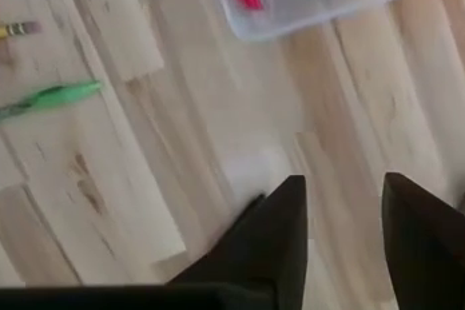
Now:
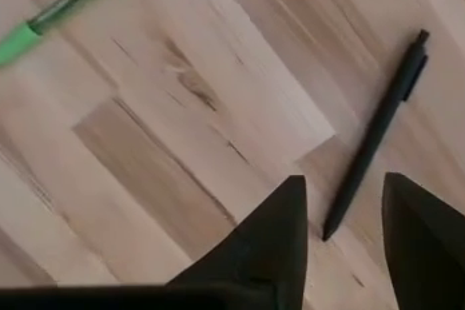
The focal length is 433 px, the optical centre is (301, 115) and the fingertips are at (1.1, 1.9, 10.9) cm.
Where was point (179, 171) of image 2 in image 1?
[55, 250]
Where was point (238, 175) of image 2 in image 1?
[106, 266]
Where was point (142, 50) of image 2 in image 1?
[56, 157]
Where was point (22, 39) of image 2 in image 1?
out of view
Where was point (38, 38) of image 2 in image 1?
out of view
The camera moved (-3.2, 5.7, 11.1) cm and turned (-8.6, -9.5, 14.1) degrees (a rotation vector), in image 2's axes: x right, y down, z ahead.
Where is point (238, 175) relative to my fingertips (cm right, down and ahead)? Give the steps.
Match in image 1: (106, 266)
Lens distortion: small
With the camera's turn undone = (106, 266) rotated by (8.6, 9.5, -14.1) degrees = (223, 221)
Disparity in y = 221 − 175 = 46 px
Pixels from centre = 221 − 115 = 106 px
Depth = (focal length × move down − pixels from centre × move ahead) / disparity = (433 × 5.7 − 106 × 11.1) / 46 = (2468.1 − 1176.6) / 46 = 1291.5 / 46 = 28.1 cm
Right of the camera = (x − centre x) × depth / focal length = (238 − 301) × 28.1 / 433 = -4.1 cm
Down from the camera = (y − centre y) × depth / focal length = (175 − 115) × 28.1 / 433 = 3.9 cm
Offset = (right, down, depth) − fingertips = (-4.1, 3.9, 28.1) − (1.1, 1.9, 10.9) = (-5.2, 2.0, 17.2) cm
If I closed now, would that point be between the fingertips? no
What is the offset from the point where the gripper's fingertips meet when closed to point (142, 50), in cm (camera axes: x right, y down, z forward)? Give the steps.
Match in image 1: (56, 157)
Lens distortion: small
With the camera's turn undone = (56, 157) rotated by (8.6, 9.5, -14.1) degrees = (153, 137)
Disparity in y = 137 − 50 = 87 px
Pixels from centre = 137 − 115 = 22 px
Depth = (focal length × move down − pixels from centre × move ahead) / disparity = (433 × 5.7 − 22 × 11.1) / 87 = (2468.1 − 244.2) / 87 = 2223.9 / 87 = 25.6 cm
Right of the camera = (x − centre x) × depth / focal length = (142 − 301) × 25.6 / 433 = -9.4 cm
Down from the camera = (y − centre y) × depth / focal length = (50 − 115) × 25.6 / 433 = -3.8 cm
Offset = (right, down, depth) − fingertips = (-9.4, -3.8, 25.6) − (1.1, 1.9, 10.9) = (-10.5, -5.7, 14.7) cm
If I closed now, would that point be between the fingertips? no
